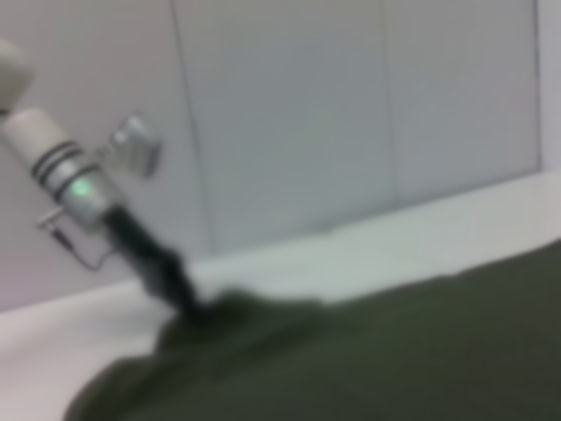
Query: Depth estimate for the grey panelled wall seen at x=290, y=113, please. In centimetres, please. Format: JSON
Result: {"value_cm": 91}
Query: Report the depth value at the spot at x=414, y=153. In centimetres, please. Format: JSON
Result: {"value_cm": 105}
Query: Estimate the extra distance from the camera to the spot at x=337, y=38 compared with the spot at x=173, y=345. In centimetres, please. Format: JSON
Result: {"value_cm": 39}
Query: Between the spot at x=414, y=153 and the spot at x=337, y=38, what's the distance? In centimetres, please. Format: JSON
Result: {"value_cm": 28}
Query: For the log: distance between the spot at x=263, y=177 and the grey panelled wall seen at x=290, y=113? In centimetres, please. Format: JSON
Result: {"value_cm": 12}
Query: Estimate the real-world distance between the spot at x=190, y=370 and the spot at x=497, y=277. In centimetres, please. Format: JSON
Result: {"value_cm": 36}
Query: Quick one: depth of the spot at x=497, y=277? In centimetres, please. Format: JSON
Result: {"value_cm": 62}
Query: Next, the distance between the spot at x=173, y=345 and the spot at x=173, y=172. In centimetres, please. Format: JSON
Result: {"value_cm": 35}
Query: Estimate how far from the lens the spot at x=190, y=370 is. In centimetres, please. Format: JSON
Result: {"value_cm": 48}
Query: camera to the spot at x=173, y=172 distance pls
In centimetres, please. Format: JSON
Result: {"value_cm": 83}
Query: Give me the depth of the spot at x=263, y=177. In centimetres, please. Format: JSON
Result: {"value_cm": 91}
